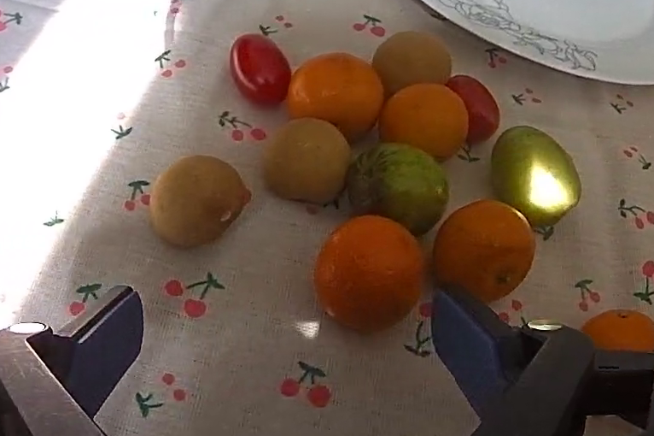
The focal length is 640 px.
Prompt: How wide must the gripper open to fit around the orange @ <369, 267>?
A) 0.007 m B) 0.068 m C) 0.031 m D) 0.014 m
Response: C)

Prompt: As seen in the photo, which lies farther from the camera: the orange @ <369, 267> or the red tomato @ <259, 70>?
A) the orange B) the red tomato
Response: B)

